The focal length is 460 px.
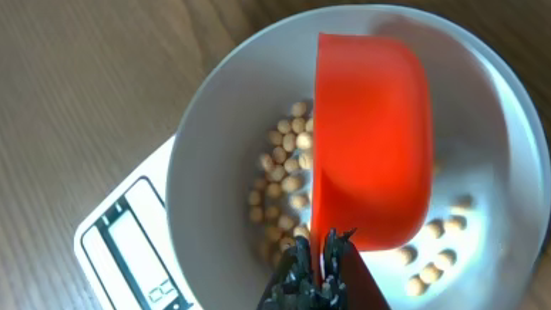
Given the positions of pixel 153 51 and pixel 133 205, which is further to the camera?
pixel 153 51

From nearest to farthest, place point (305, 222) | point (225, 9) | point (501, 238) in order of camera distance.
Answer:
point (501, 238), point (305, 222), point (225, 9)

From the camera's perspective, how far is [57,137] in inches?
11.47

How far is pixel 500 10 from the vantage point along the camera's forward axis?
0.710 feet

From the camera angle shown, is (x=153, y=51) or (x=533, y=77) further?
(x=153, y=51)

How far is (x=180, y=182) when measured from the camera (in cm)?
16.8

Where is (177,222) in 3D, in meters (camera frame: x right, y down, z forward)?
(-0.033, 0.023, 0.165)

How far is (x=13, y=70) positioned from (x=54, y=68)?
0.112 feet

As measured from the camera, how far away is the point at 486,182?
165 millimetres

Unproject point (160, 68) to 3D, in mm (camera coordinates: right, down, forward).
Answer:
(-68, -51, 275)

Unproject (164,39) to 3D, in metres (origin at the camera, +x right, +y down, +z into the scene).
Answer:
(-0.066, -0.070, 0.278)

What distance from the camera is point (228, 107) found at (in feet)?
0.586

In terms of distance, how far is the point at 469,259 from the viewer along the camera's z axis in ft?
0.542

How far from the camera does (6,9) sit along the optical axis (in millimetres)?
324

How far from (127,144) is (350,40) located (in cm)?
18.4

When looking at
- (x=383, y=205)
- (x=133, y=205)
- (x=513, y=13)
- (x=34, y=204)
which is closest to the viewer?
(x=383, y=205)

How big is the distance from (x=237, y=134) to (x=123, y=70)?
0.423 ft

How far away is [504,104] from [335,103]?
0.059m

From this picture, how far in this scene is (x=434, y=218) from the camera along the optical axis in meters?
0.173

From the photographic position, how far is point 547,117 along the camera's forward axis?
0.666 feet

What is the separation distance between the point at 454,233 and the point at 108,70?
0.221 m

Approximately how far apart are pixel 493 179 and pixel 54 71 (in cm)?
26.7
